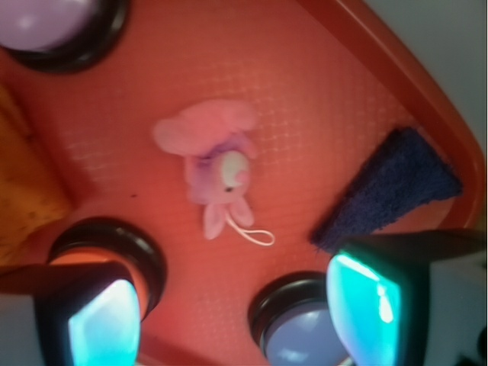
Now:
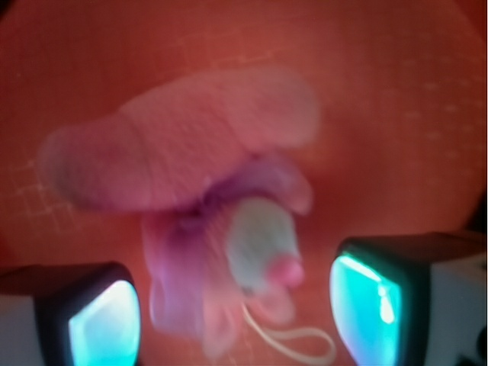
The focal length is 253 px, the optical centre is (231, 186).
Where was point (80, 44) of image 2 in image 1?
[150, 76]
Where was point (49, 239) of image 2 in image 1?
[123, 176]
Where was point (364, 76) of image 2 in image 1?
[290, 99]
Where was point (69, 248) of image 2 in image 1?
[133, 182]
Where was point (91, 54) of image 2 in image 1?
[155, 81]
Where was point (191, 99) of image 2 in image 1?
[209, 111]
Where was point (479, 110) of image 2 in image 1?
[357, 116]
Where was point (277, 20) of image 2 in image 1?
[248, 70]
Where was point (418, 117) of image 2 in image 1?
[319, 120]
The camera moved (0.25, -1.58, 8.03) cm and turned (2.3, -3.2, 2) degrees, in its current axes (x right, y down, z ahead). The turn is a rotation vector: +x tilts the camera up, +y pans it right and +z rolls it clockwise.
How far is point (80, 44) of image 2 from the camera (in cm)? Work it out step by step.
Same point in image 1: (150, 76)
Lens distortion: too large to triangulate
Depth ≈ 6.9 cm
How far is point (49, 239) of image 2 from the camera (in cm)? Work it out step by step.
Same point in image 1: (123, 176)
Lens distortion: too large to triangulate
Depth ≈ 8.3 cm
